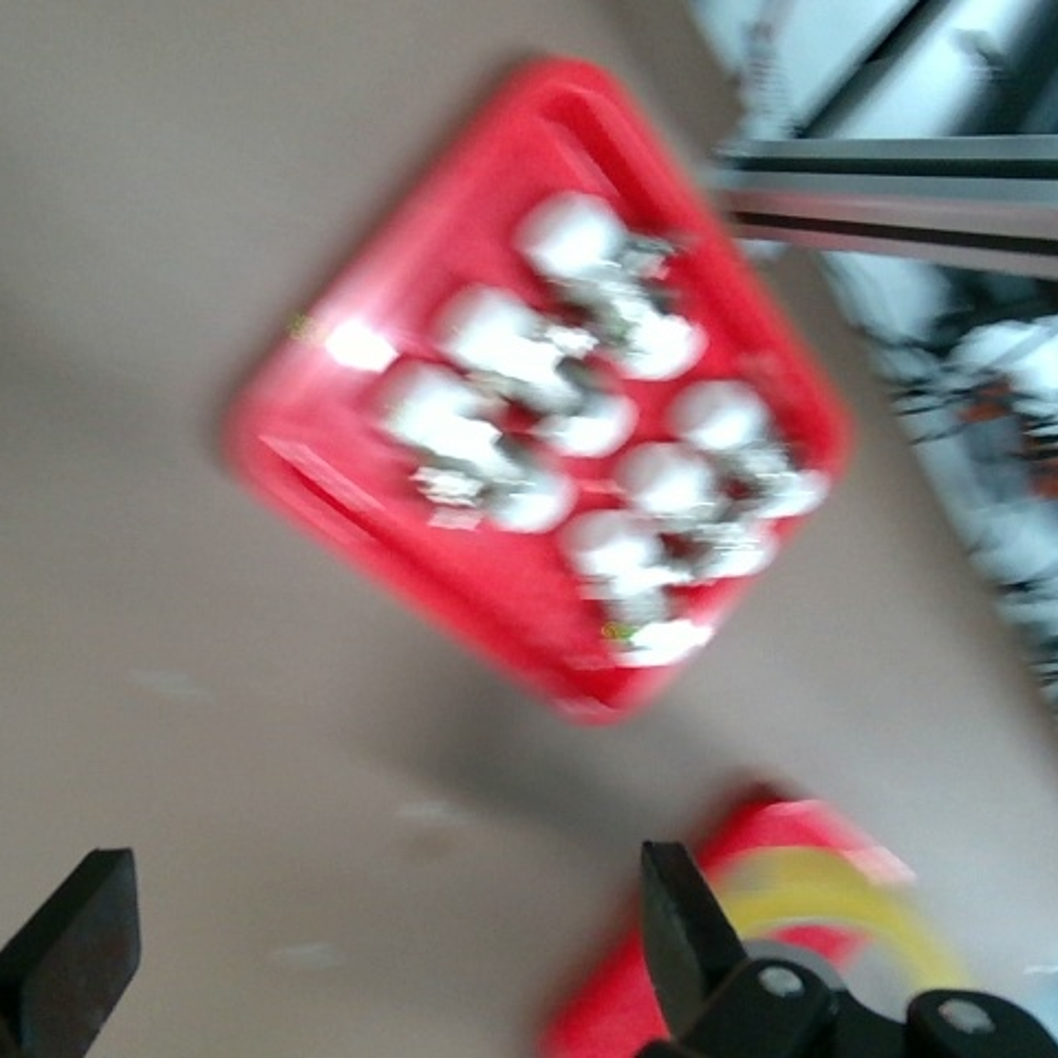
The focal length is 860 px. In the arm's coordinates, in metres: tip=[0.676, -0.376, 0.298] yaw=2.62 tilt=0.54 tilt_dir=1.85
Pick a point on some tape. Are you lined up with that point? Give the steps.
Tape: at (836, 900)
Where the gripper would land: (176, 421)
Gap right in the picture ≈ 0.276 m
Gap up in the picture ≈ -0.249 m
Picture right, in the arm's axes = (cos(yaw), sin(yaw)) = (cos(2.62), sin(2.62)) = (-0.867, 0.498)
Picture up, in the arm's axes = (-sin(yaw), cos(yaw)) = (-0.498, -0.867)
Move = gap right * picture right + gap up * picture up = 0.276 * (-0.867, 0.498) + (-0.249) * (-0.498, -0.867) = (-0.115, 0.353) m
New position = tip + move = (0.676, -0.376) + (-0.115, 0.353) = (0.561, -0.023) m
Distance to move = sqrt((-0.115)^2 + 0.353^2) = 0.371 m
Lined up (within 0.02 m)? 0.371 >= 0.02, so no
